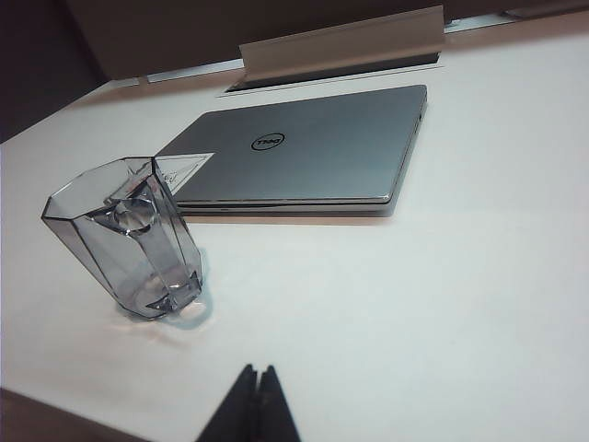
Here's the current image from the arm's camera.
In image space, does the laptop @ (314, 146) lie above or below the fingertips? above
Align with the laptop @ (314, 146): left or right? right
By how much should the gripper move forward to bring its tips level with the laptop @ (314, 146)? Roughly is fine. 14 inches
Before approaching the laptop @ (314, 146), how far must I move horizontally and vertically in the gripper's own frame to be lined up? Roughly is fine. right 1 inch; down 3 inches
